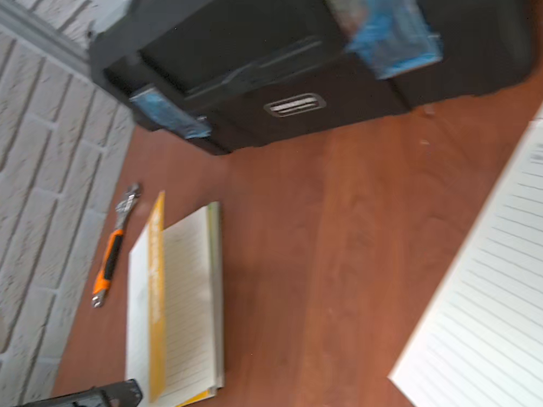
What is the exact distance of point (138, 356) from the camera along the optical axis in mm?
434

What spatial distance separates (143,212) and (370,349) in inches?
18.10

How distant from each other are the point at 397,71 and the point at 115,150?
28.11 inches

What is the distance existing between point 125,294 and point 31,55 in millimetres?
480

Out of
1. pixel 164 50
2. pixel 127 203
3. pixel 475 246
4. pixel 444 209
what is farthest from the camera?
pixel 127 203

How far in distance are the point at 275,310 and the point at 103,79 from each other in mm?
274

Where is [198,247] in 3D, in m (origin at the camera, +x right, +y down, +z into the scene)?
(-0.081, 0.050, 0.439)

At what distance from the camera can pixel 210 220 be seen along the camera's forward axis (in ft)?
1.49

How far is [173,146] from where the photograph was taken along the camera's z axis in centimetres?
62.7

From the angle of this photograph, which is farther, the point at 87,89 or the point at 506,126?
the point at 87,89

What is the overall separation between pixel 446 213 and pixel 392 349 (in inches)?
4.10

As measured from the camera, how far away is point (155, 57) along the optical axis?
13.74 inches

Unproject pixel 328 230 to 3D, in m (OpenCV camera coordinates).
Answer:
(0.055, 0.024, 0.336)

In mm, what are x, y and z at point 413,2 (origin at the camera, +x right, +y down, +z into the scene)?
(81, -105, 207)

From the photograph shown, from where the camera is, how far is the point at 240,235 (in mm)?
424

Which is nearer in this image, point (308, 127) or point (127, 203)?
point (308, 127)

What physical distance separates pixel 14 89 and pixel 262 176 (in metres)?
0.55

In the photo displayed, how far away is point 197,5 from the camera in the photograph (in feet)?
0.92

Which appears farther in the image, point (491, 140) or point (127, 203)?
point (127, 203)

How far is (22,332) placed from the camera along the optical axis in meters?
0.68

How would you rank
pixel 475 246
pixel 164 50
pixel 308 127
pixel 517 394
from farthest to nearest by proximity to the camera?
pixel 308 127 > pixel 164 50 > pixel 475 246 > pixel 517 394

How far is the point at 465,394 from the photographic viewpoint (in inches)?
8.09

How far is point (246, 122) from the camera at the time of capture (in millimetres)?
405
